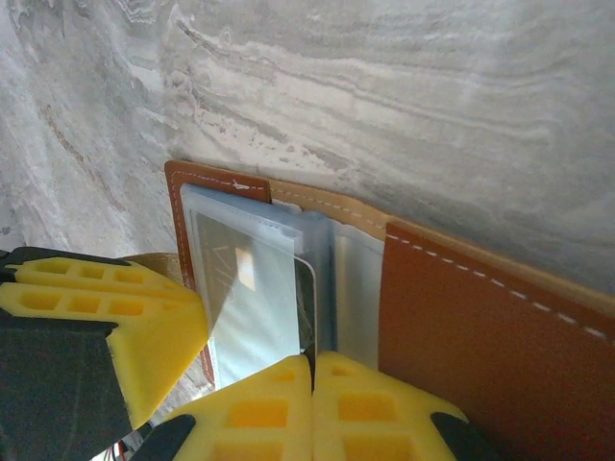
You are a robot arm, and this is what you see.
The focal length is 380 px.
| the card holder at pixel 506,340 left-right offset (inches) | right 1.2 |
